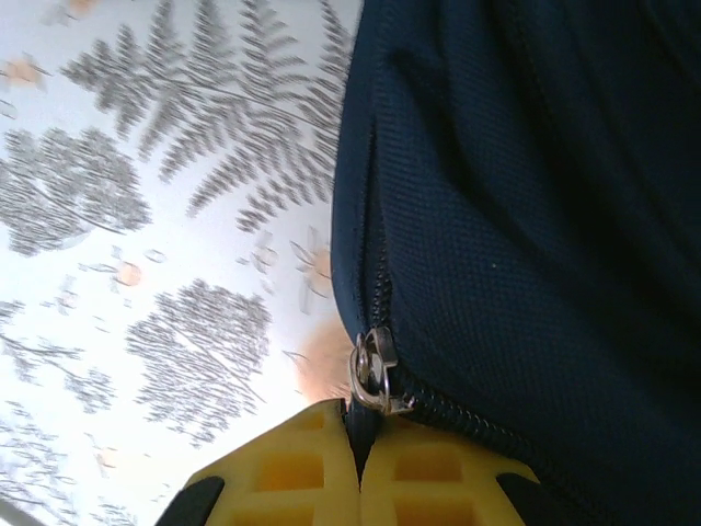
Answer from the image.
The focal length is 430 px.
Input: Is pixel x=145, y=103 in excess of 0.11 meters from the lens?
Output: yes
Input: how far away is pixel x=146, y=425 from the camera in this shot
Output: about 0.166 meters
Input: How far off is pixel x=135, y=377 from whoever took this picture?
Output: about 0.167 meters
